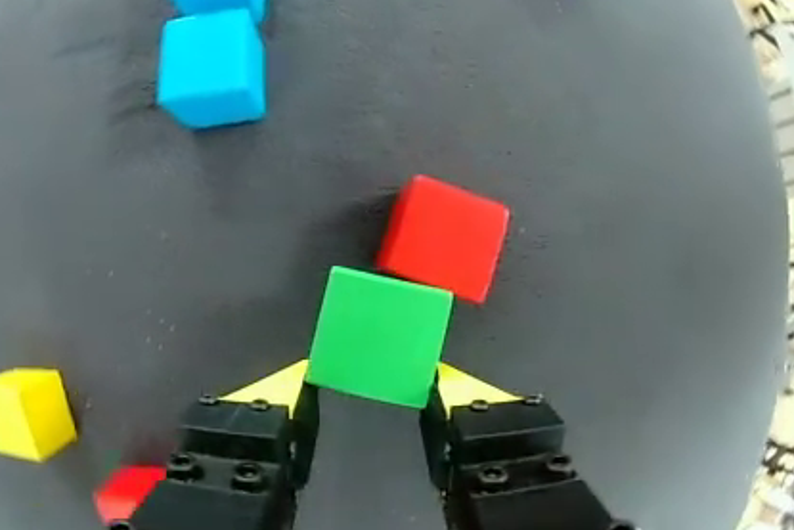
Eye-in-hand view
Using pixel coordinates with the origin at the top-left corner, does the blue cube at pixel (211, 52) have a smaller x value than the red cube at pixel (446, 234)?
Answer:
yes
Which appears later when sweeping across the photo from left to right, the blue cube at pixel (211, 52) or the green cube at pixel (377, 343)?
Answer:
the green cube
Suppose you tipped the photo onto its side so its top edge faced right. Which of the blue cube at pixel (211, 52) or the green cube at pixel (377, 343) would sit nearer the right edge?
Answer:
the blue cube
